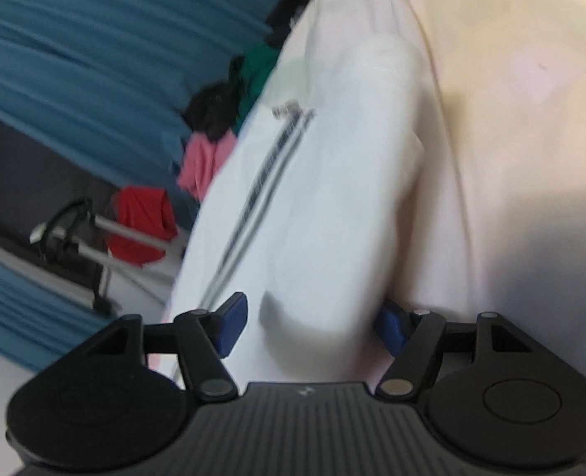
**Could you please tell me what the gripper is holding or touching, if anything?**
A piece of fabric

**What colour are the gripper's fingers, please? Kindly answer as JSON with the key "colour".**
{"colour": "black"}

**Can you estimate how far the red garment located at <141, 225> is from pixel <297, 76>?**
3.7ft

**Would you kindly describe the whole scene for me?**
A black two-fingered gripper is at the bottom of the view, against a bunched-up white cloth with a dark stripe. The cloth lies over a pale surface. In the blurry background on the left there are red, pink, green and dark cloth-like items, along with some light-coloured bars.

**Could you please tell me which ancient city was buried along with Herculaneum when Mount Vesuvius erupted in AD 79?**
Pompeii

